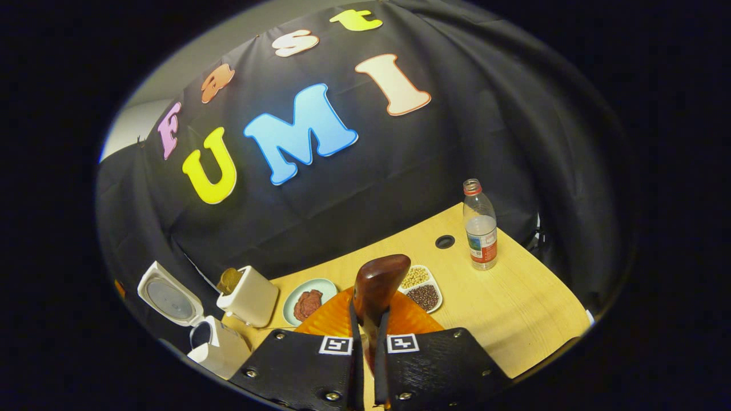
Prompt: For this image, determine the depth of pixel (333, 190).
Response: ~24.8 in

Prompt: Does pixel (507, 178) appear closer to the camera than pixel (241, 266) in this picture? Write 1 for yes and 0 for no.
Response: 1

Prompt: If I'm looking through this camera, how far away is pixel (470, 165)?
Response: ~23.4 in

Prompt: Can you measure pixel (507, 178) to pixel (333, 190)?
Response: ~25.6 in

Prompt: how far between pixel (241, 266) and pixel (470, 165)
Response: ~44.8 in

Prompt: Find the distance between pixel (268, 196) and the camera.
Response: ~24.7 in

